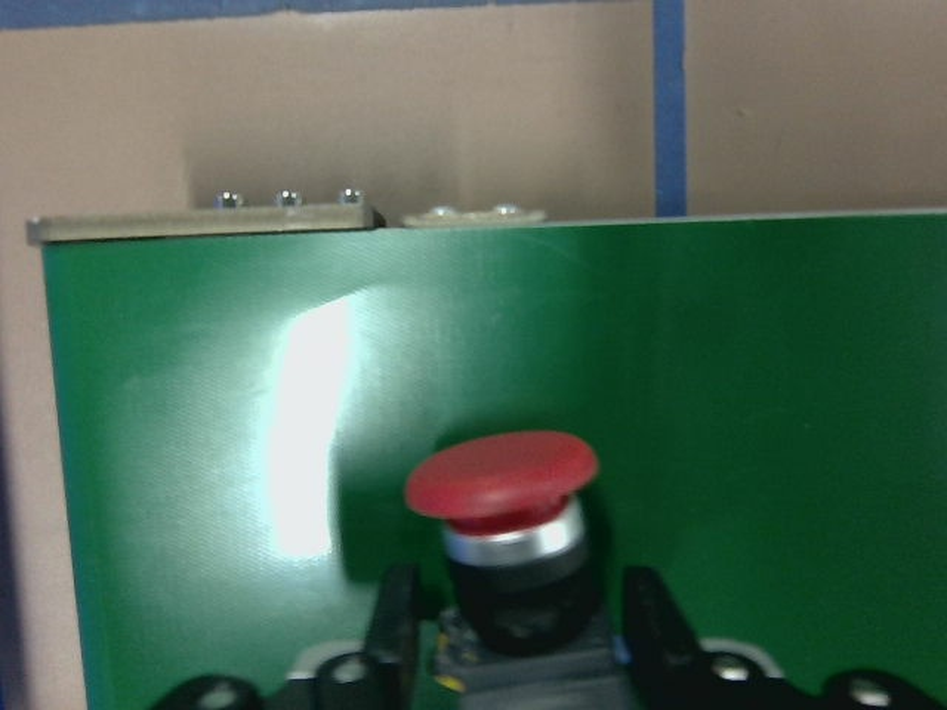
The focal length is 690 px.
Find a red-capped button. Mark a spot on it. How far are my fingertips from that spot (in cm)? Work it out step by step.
Where the fingertips would meet: pixel (530, 603), depth ≈ 16.0 cm
Red-capped button: pixel (497, 477), depth ≈ 13.3 cm
Ahead = object depth − fingertip depth = 13.3 − 16.0 = -2.7 cm
Right of the fingertips ≈ -0.8 cm
Down from the fingertips ≈ -3.4 cm
Straight-line distance = √(ahead² + right² + down²) = √((-2.7)² + (-0.8)² + (-3.4)²) = 4.4 cm
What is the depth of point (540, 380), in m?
0.159
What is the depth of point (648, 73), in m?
0.220
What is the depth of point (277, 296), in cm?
15.7
